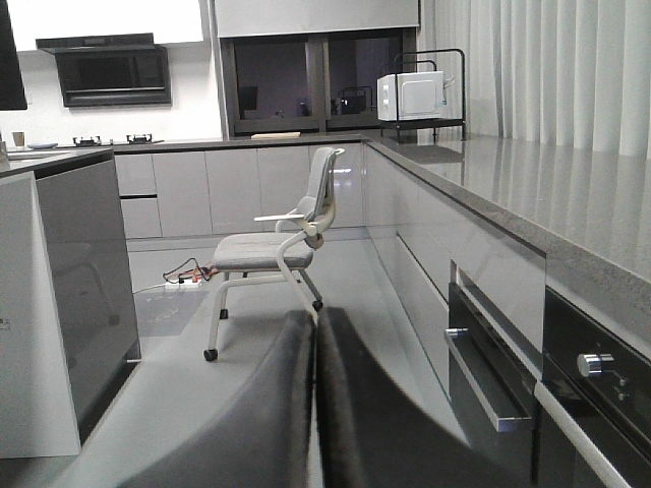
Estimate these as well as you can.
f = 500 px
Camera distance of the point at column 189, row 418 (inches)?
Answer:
~69.0 in
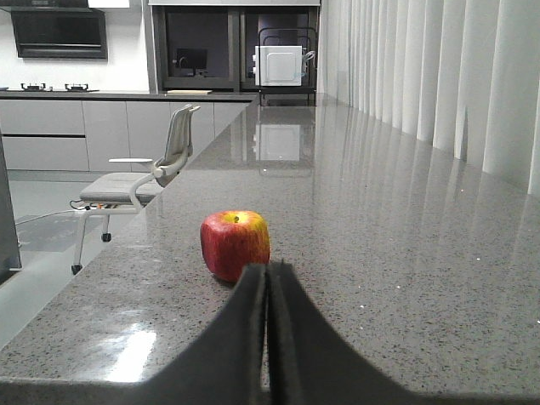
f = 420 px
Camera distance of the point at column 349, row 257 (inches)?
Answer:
~19.7 in
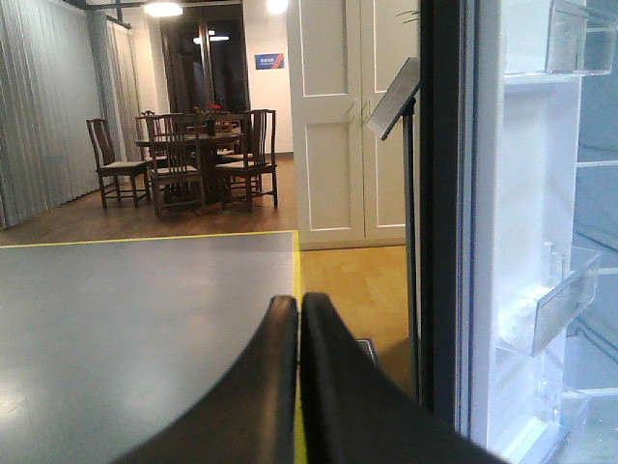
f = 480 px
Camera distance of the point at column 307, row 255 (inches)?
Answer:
~137.4 in
